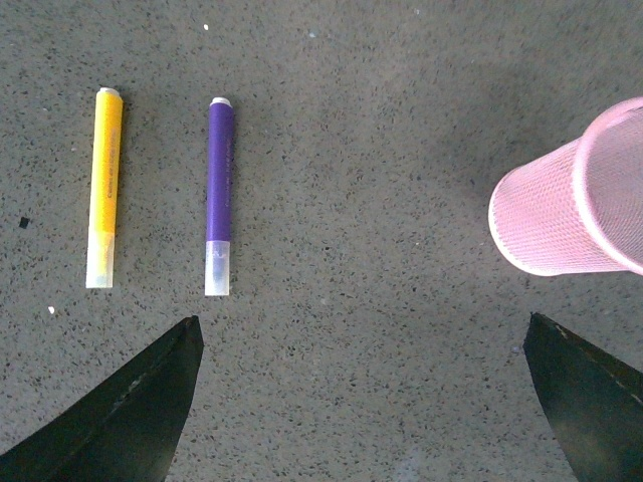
> If the camera were centred on the purple pen near <222, 114> and should pan to centre the yellow pen near <108, 99>, which pan direction would be an error, right or left?
(A) left
(B) right
B
> After swapping the positions of the yellow pen near <108, 99> and the purple pen near <222, 114> in an editor, which side of the yellow pen near <108, 99> is the purple pen near <222, 114> on, left or right?
(A) right
(B) left
B
